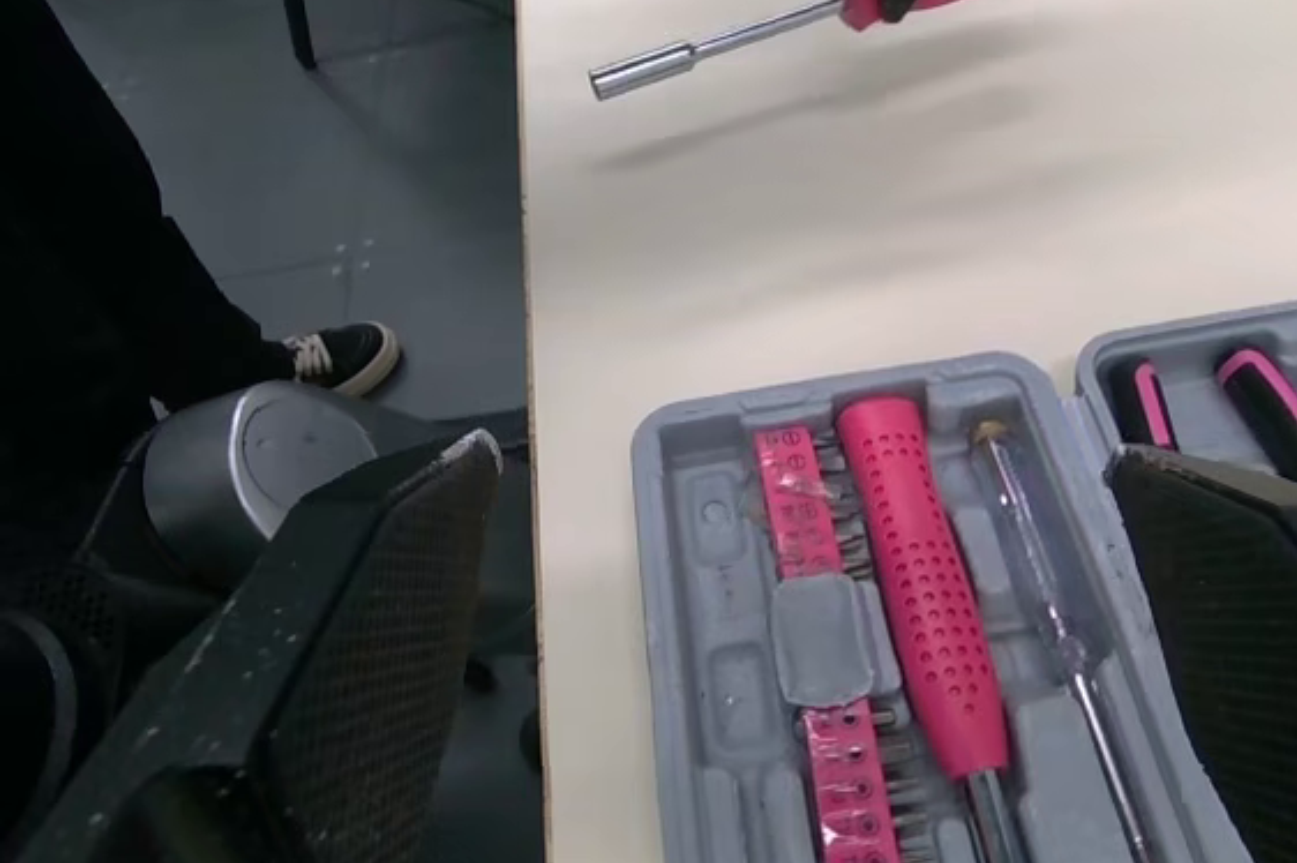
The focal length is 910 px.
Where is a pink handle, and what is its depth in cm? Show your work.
Position in the image: (940, 644)
Opposite edges: (876, 400), (974, 772)
Span in pixels = √((974 − 876)² + (772 − 400)²) = 385 px
Physical span ≈ 10.0 cm
Distance = focal length × physical span ÷ span in pixels = 910 × 10.0 ÷ 385 = 23.6 cm
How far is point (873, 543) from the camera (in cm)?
23.9
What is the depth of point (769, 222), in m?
0.323
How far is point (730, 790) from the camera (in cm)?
20.7
